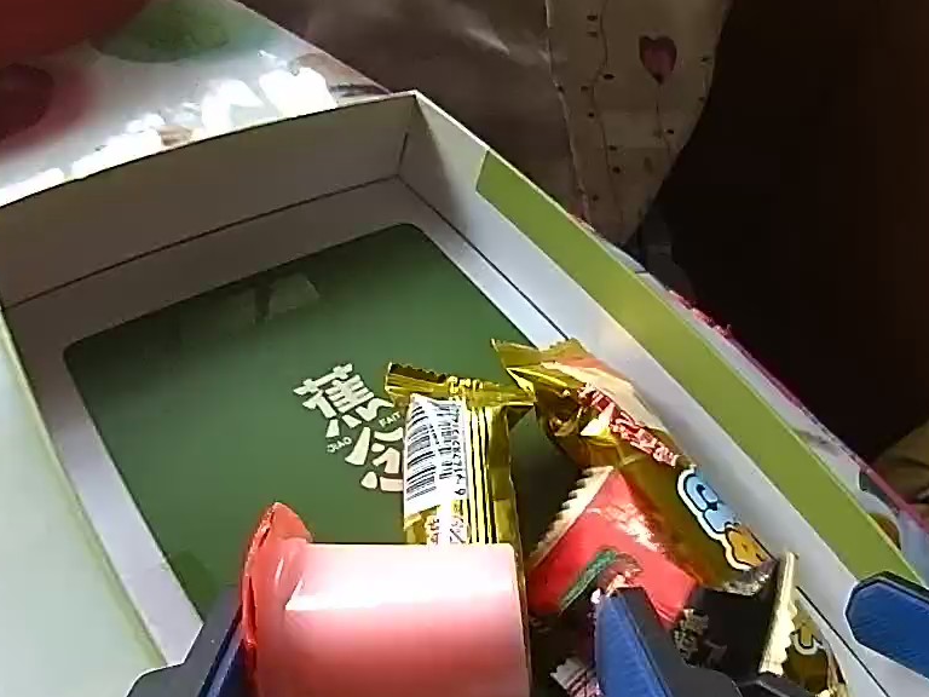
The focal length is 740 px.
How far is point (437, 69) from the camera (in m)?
0.520
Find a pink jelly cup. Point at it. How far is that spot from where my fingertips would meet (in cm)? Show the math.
Where the fingertips would meet: pixel (424, 609), depth ≈ 13.1 cm
Pink jelly cup: pixel (361, 638), depth ≈ 10.8 cm
Forward = object depth - fingertip depth = 10.8 - 13.1 = -2.3 cm
Right of the fingertips ≈ -0.9 cm
Down from the fingertips ≈ -0.2 cm
Straight-line distance = √(forward² + right² + down²) = √((-2.3)² + (-0.9)² + (-0.2)²) = 2.5 cm
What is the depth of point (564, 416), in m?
0.180
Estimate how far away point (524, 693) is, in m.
0.114
